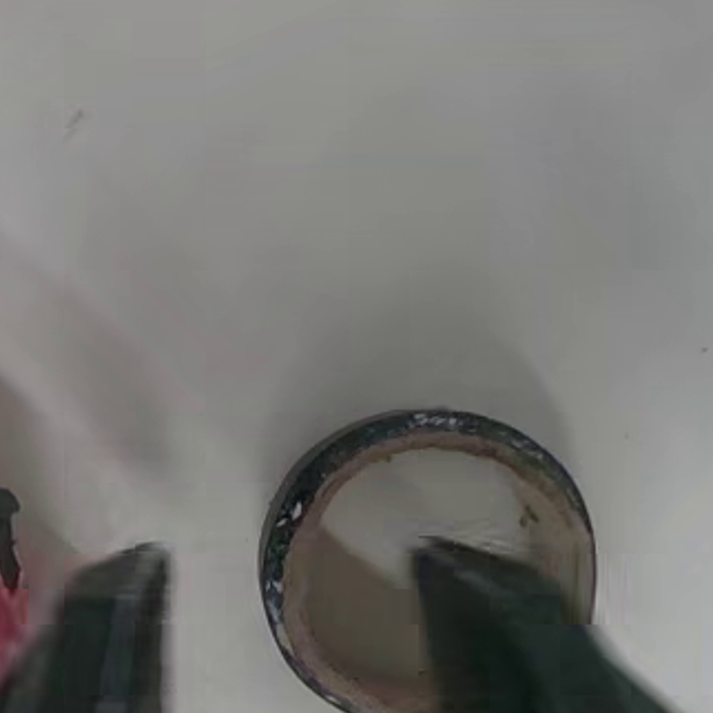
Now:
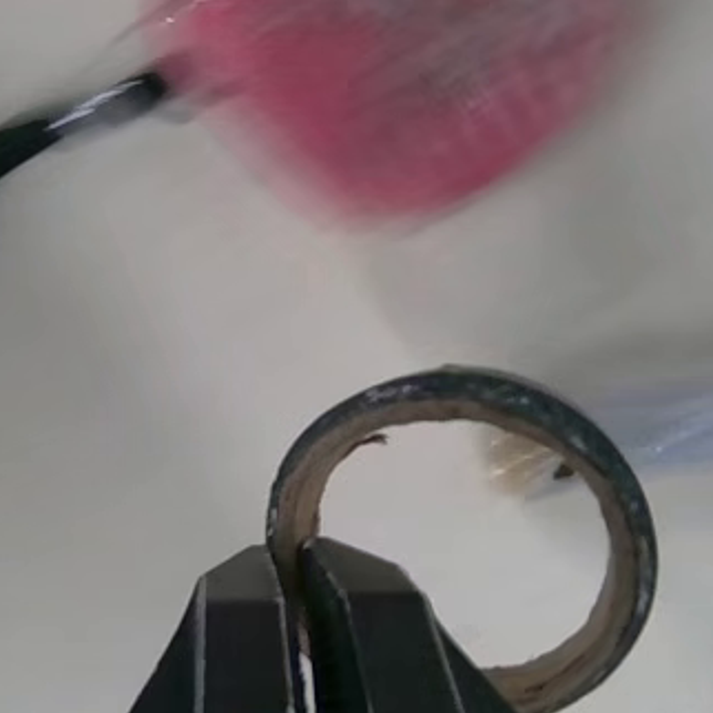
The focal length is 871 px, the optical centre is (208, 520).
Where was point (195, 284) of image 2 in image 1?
out of view
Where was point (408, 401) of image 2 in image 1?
moved
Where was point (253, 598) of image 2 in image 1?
on the gripper
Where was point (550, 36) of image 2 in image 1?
out of view
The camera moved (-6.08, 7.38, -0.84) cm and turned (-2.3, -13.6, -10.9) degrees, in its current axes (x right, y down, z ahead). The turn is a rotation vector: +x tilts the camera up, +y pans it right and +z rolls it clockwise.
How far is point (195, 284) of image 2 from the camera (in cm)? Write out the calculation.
Match in image 1: out of view, so can't triangulate
Depth by eye ≈ 14.5 cm
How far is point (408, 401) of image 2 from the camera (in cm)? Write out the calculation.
Match in image 1: it moved, so can't triangulate
Depth by eye ≈ 8.8 cm
